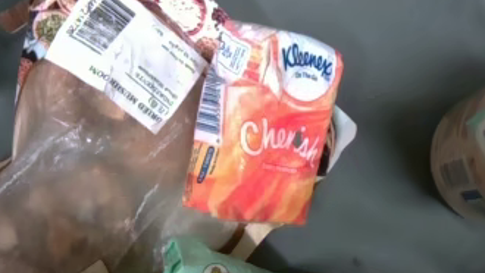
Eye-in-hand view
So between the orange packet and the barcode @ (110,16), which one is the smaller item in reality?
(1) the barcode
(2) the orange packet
1

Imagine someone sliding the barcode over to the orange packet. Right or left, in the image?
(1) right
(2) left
1

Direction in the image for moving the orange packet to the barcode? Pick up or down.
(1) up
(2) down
1

